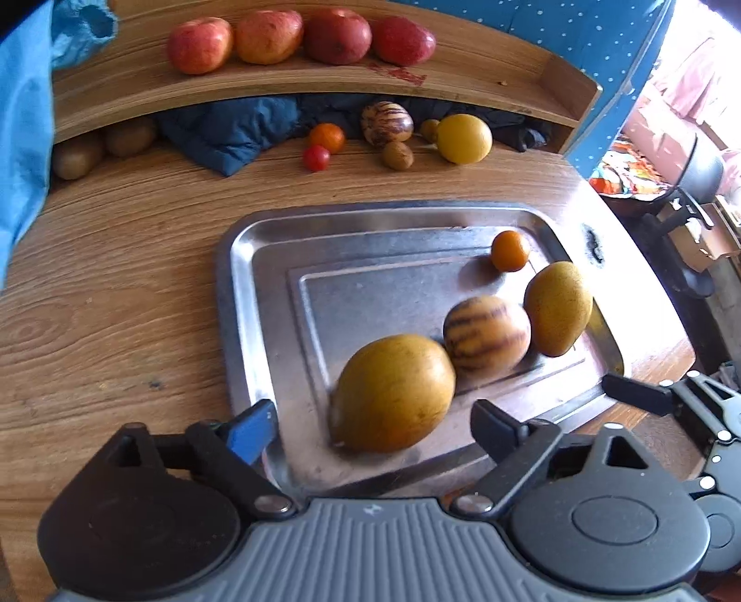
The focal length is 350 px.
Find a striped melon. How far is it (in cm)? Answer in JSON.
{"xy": [485, 331], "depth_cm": 17.3}
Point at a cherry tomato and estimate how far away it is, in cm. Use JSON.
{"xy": [315, 155], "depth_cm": 26.6}
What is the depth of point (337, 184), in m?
0.28
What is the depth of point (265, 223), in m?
0.22
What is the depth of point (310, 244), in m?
0.24
